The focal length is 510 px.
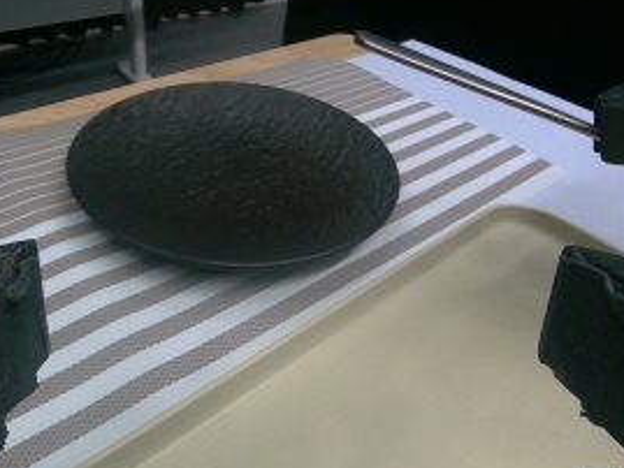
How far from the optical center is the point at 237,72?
518 millimetres

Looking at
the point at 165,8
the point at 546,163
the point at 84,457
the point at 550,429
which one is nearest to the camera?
the point at 84,457

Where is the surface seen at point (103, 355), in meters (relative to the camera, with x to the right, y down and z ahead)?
(-0.095, 0.056, 0.219)

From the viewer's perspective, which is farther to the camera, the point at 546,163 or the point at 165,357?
the point at 546,163

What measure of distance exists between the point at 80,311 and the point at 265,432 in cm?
10.9

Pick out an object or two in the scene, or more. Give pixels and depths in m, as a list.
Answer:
- round dark textured plate (230, 167): 0.335 m
- beige tray (402, 392): 0.230 m

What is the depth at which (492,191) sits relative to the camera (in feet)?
1.237

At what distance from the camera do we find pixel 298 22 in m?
1.495

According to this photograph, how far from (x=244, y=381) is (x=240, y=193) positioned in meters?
0.136

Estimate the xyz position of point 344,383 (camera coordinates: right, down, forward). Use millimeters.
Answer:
(14, 67, 228)

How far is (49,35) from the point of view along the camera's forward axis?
192.0 centimetres

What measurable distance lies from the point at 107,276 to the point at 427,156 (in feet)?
0.847

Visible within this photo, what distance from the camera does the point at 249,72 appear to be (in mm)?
518

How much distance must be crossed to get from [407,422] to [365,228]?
0.109 metres

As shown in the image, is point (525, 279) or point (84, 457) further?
point (525, 279)

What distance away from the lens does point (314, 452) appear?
201mm

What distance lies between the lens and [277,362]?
0.224 m

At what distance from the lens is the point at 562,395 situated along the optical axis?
246 millimetres
